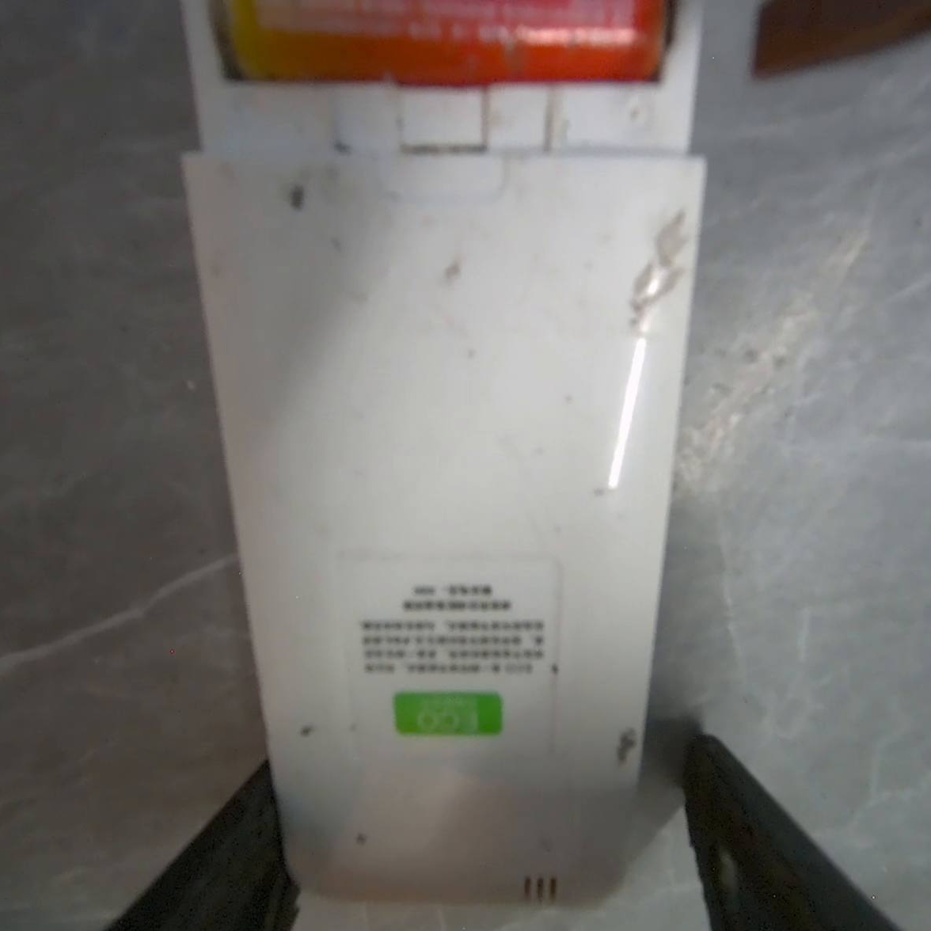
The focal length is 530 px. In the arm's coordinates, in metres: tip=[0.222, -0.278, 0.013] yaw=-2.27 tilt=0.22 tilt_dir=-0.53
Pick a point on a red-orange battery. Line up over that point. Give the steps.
Red-orange battery: at (440, 41)
Going straight down, the gripper lands at: (493, 773)
Gap right in the picture ≈ -0.006 m
Gap up in the picture ≈ 0.098 m
Picture right, in the arm's axes = (cos(yaw), sin(yaw)) = (cos(-2.27), sin(-2.27)) = (-0.644, -0.765)
Picture up, in the arm's axes = (-sin(yaw), cos(yaw)) = (0.765, -0.644)
Move = gap right * picture right + gap up * picture up = -0.006 * (-0.644, -0.765) + 0.098 * (0.765, -0.644) = (0.079, -0.059) m
Goal = tip + move = (0.222, -0.278) + (0.079, -0.059) = (0.301, -0.337) m
Length of the move = sqrt(0.079^2 + (-0.059)^2) = 0.099 m
Lined up before moving (within 0.02 m)? 0.099 >= 0.02, so no
